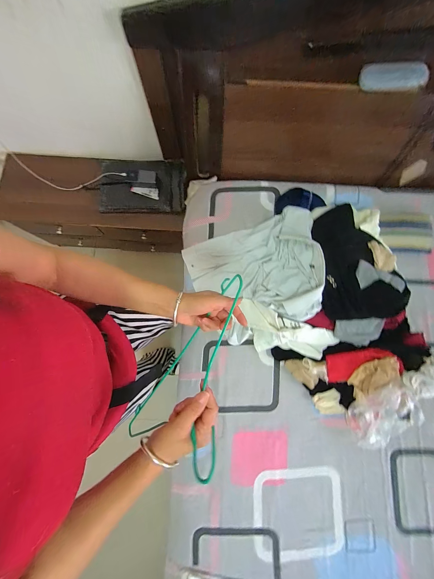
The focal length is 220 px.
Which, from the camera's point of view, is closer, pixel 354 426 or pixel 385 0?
pixel 385 0

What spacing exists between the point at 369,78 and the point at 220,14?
442 mm

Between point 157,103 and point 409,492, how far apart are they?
168.0 cm

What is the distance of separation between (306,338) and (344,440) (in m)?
0.39

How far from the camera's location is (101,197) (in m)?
0.98

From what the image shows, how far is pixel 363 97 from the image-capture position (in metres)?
0.67

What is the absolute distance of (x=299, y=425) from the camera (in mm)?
806

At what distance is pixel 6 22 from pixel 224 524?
161.2 centimetres

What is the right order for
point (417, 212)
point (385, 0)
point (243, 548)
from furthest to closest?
point (417, 212) → point (243, 548) → point (385, 0)

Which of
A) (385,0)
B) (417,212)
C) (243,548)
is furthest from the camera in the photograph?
(417,212)

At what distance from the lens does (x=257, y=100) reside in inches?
27.28

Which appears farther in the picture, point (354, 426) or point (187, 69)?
point (354, 426)

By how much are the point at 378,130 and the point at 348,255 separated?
0.42 meters

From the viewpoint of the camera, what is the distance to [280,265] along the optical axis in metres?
0.82

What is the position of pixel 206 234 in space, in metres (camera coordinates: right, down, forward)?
(-0.043, -0.236, 0.960)

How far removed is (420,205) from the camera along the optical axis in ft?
2.93

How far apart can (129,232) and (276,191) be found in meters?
0.70

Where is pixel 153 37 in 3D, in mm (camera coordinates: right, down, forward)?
(-166, -656, 580)

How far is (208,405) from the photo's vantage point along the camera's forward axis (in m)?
0.33

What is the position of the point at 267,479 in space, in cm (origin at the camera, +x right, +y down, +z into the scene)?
(17.3, 64.6, 75.7)

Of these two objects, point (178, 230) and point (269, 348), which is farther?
point (178, 230)

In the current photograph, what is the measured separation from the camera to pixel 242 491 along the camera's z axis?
74.1 cm

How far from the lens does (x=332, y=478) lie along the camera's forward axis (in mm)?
758
